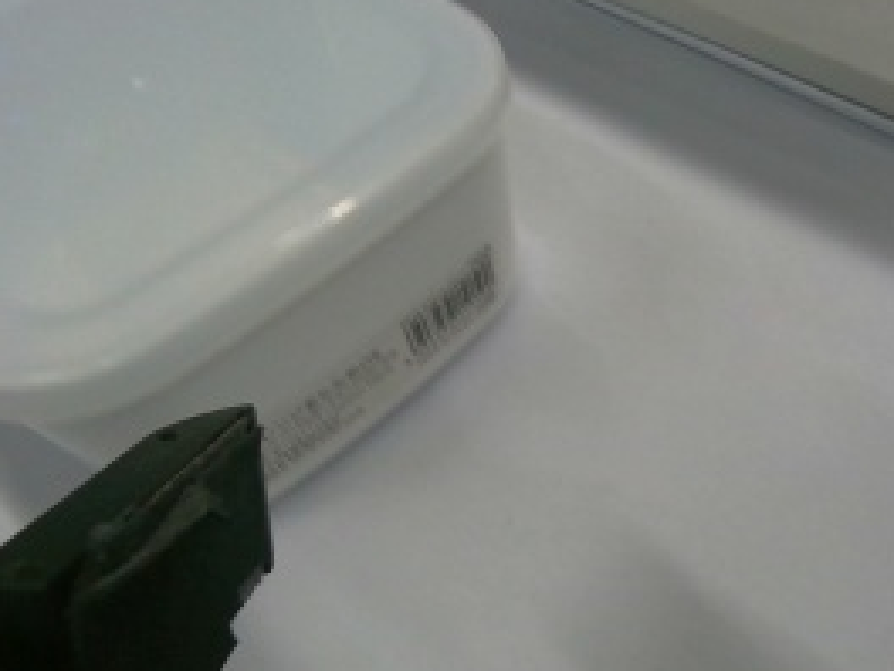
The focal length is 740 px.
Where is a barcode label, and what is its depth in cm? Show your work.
Pixel: (431, 327)
Endpoints: (411, 344), (492, 272)
Size in pixels = sqrt((492 - 411)**2 + (344 - 272)**2) = 108 px
Physical size ~ 2.5 cm
Depth = focal length * physical size / size in pixels = 740 * 2.5 / 108 = 17.1 cm
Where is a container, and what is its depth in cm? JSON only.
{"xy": [235, 276], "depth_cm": 11.9}
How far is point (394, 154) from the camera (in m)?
0.131
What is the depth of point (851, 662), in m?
0.136
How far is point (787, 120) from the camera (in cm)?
21.5
